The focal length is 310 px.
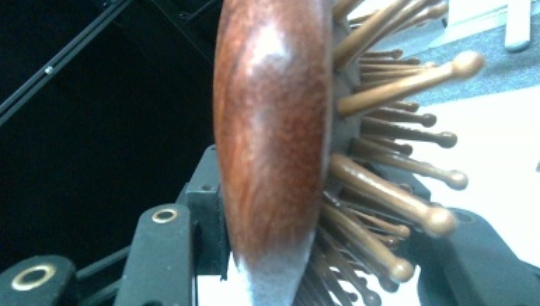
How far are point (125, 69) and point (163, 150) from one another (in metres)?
0.363

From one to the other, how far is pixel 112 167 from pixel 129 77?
1.184 feet

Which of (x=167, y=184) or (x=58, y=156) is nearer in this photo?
(x=58, y=156)

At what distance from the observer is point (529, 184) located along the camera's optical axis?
0.263m

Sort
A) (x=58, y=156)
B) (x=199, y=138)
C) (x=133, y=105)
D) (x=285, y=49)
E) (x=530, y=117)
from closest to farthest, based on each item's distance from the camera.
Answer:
(x=285, y=49), (x=530, y=117), (x=58, y=156), (x=133, y=105), (x=199, y=138)

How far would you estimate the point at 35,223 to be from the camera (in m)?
1.005

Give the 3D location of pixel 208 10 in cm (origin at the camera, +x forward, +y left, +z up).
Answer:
(128.3, 26.3, 60.6)

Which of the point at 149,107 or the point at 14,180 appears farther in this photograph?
the point at 149,107

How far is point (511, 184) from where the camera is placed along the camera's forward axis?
0.892 feet

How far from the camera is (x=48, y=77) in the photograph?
987 mm

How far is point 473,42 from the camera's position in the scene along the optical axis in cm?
133.0

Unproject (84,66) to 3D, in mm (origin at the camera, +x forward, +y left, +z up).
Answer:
(1073, 665, 310)

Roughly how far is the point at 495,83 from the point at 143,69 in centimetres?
135.9

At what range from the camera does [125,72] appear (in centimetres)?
118.4

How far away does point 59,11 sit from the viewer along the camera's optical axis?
3.411ft

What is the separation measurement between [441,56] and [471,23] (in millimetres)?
227

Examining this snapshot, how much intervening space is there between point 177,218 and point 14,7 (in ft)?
4.228

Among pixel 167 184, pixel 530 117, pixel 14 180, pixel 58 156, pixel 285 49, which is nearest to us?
pixel 285 49

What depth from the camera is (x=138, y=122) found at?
4.038ft

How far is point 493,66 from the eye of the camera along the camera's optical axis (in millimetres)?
1186

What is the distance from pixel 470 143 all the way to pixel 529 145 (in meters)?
0.051

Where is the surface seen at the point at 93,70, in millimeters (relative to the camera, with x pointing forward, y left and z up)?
(1094, 647, 300)

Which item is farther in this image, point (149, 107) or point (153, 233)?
point (149, 107)
